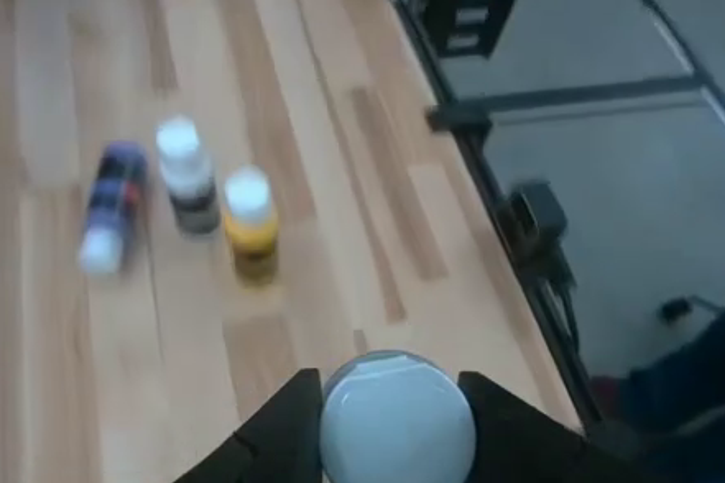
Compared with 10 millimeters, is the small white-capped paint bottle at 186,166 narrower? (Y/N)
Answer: N
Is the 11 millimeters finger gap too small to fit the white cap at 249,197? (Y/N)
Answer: Y
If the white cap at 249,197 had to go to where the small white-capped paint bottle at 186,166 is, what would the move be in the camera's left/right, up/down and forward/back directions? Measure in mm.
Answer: left by 43 millimeters, up by 24 millimeters, forward by 21 millimeters
